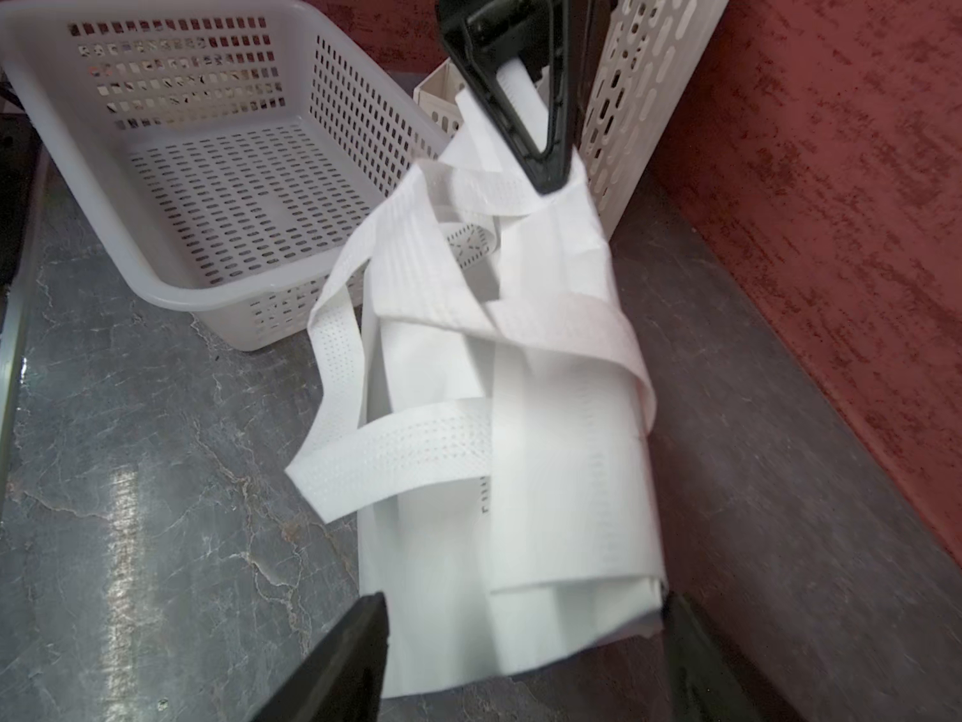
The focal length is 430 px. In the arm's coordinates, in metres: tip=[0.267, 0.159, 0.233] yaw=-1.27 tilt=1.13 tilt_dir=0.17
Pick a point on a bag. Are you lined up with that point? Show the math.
Bag: pixel (477, 437)
Spot straight below the gripper: (425, 686)
Error right in the picture ≈ -0.012 m (measured parallel to the ground, though from here the point appears right of the landing spot)
Error up in the picture ≈ 0.047 m
Picture right, in the arm's axes = (cos(yaw), sin(yaw)) = (cos(-1.27), sin(-1.27)) = (0.296, -0.955)
Picture up, in the arm's axes = (-sin(yaw), cos(yaw)) = (0.955, 0.296)
Move = error right × picture right + error up × picture up = -0.012 × (0.296, -0.955) + 0.047 × (0.955, 0.296) = (0.041, 0.025) m
Target = tip + move = (0.267, 0.159) + (0.041, 0.025) = (0.308, 0.184) m
Length of the move = √(0.041² + 0.025²) = 0.048 m
Lined up (within 0.02 m)? 0.048 ≥ 0.02, so no
